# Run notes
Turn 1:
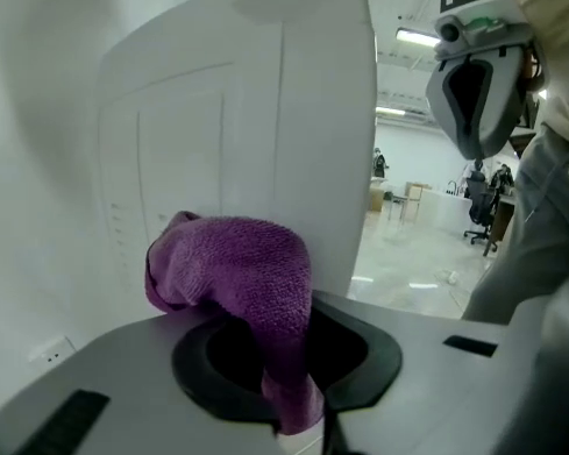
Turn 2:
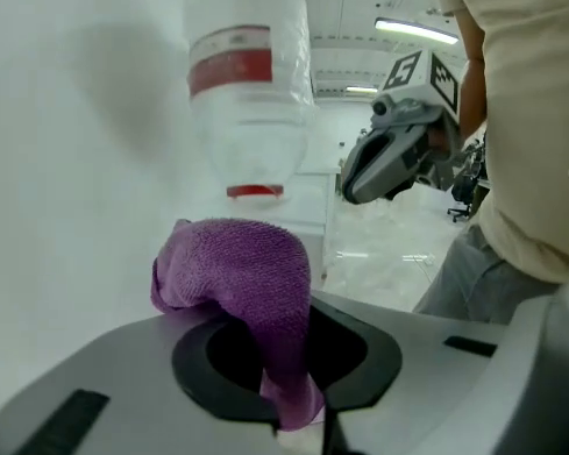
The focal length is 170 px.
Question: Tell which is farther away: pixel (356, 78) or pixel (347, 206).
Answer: pixel (356, 78)

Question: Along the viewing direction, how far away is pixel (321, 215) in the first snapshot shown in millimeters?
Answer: roughly 96mm

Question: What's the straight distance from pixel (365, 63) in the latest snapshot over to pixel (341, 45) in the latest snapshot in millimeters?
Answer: roughly 1269mm

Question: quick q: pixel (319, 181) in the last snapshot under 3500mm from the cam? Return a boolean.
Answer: true

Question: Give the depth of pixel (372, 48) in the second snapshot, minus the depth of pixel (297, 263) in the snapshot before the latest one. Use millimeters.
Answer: 1947mm

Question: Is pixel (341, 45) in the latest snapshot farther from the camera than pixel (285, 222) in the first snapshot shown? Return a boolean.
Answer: true

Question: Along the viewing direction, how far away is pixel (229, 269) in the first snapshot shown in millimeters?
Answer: roughly 80mm

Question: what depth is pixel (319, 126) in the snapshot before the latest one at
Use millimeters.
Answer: roughly 80mm

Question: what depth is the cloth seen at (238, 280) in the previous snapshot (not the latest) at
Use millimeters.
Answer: roughly 79mm

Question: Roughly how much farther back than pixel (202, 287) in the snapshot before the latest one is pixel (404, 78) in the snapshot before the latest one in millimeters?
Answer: roughly 2526mm

